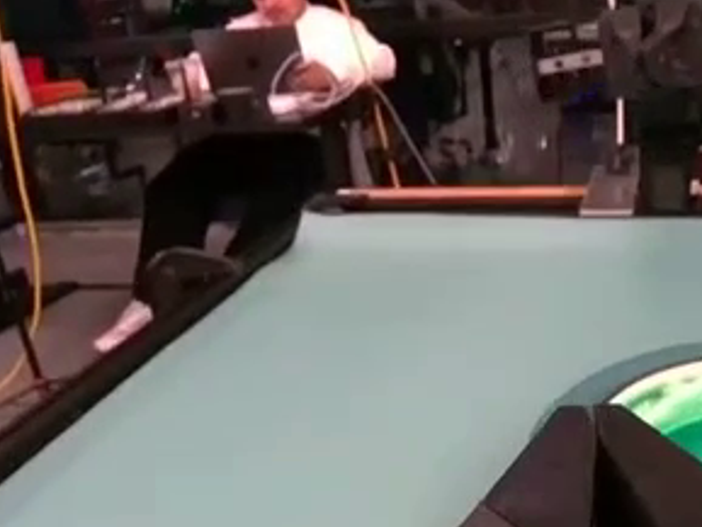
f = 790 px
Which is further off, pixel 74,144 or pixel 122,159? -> pixel 122,159
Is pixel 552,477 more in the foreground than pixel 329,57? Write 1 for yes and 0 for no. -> 1
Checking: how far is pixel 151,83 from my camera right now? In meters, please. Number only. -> 2.51
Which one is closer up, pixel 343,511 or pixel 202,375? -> pixel 343,511
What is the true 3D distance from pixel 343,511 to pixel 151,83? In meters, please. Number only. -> 2.28
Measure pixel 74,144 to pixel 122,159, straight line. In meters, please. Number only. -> 1.56
